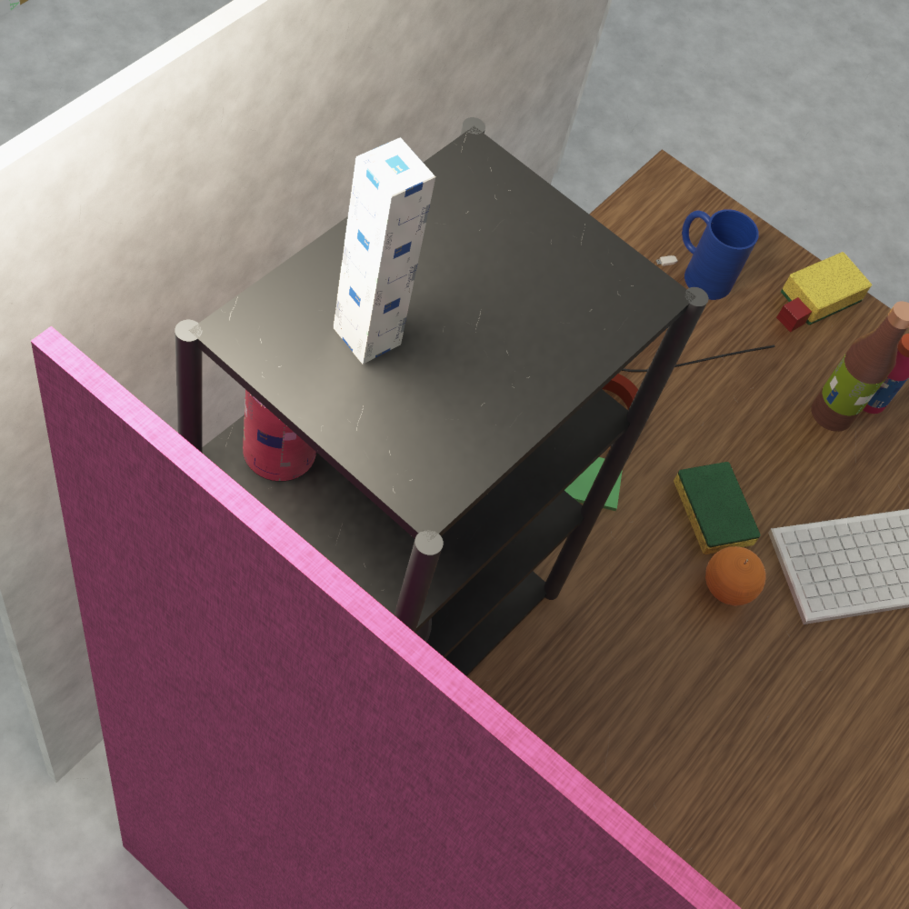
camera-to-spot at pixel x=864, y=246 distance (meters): 3.16
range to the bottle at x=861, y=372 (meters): 1.75
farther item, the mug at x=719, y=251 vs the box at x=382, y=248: mug
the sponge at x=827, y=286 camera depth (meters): 1.94
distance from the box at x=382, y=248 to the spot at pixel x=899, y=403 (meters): 1.16
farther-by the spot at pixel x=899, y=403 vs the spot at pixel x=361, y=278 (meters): 0.89
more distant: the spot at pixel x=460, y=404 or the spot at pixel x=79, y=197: spot at pixel x=79, y=197
